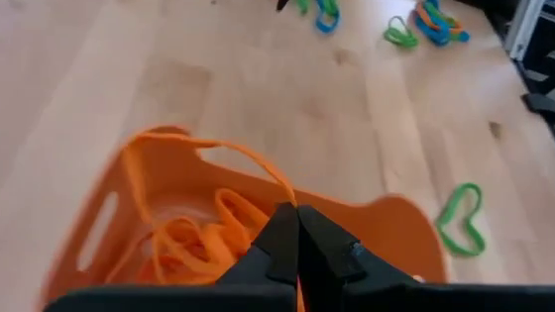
[request] Estimate the camera's range to the point at (323, 137).
[reply] 9.9 in
[request] Is the point at (144, 164) located more distant from the camera compared to the point at (276, 159)? Reply YES or NO.
[reply] NO
[request] Between the point at (276, 159) and the point at (323, 137), how far is it?
[reply] 1.9 in
[request] From the camera, how far is the point at (295, 115)?
[reply] 10.1 in
